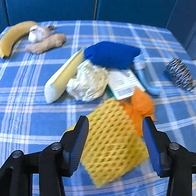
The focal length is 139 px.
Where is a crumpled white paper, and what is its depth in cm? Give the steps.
Position in the image: (88, 84)
Edge pixels: (75, 76), (104, 92)
Apparent size = sqrt((104 - 75)^2 + (92 - 76)^2) = 33 px
Physical size: about 4.4 cm
Depth = focal length * physical size / apparent size = 139 * 4.4 / 33 = 18.5 cm
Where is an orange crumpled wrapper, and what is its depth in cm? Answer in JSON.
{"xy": [142, 107], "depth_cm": 19.2}
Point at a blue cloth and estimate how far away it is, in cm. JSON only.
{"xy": [112, 54], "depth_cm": 21.1}
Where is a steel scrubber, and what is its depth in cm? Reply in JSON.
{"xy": [181, 73], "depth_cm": 24.2}
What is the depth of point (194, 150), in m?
0.17
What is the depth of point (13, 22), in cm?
40.4
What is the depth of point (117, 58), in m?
0.21
